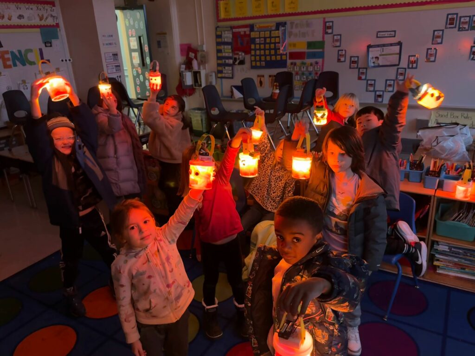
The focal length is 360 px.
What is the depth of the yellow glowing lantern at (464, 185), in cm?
275.6
